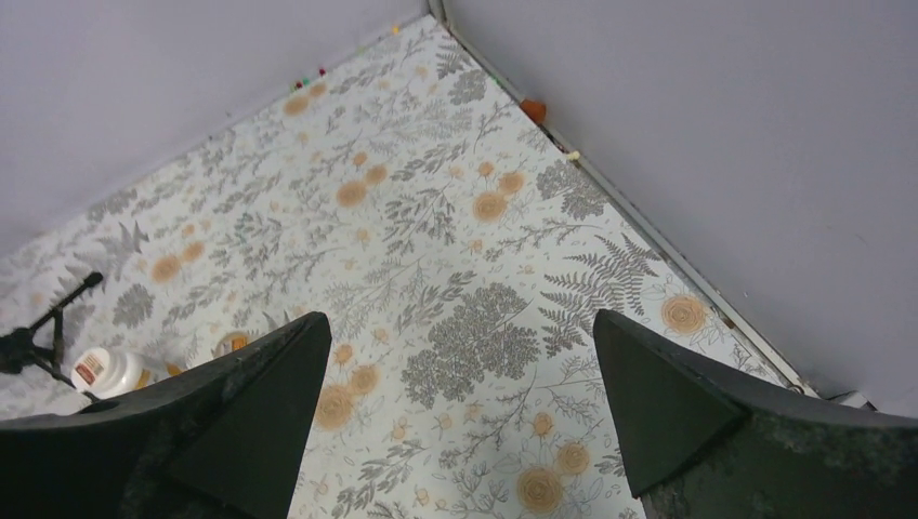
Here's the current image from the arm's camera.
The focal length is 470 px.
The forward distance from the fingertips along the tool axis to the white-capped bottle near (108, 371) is 5 in.
